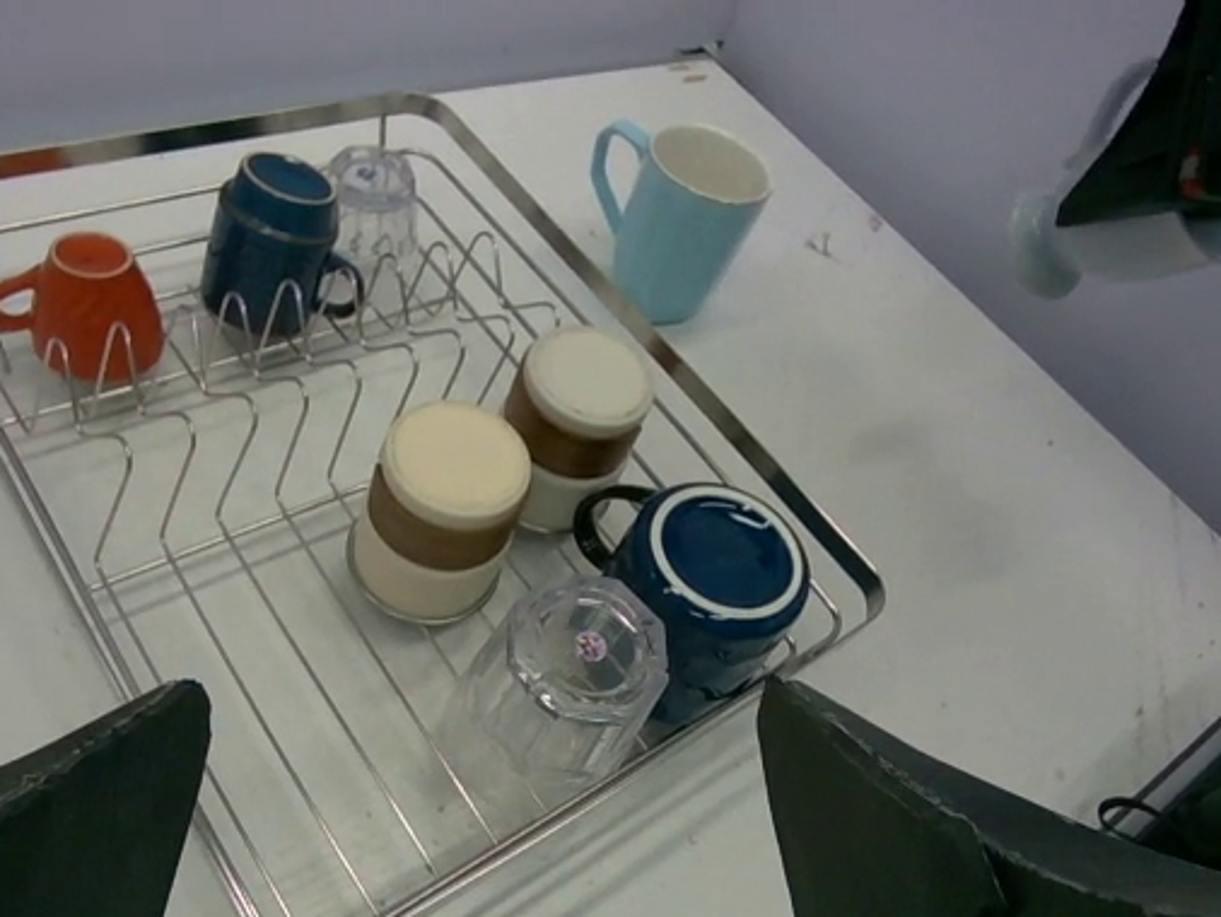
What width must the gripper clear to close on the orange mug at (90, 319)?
0.068 metres
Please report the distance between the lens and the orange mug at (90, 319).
0.457 metres
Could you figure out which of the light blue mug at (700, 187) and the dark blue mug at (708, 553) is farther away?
the light blue mug
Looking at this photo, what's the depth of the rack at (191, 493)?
0.488 metres
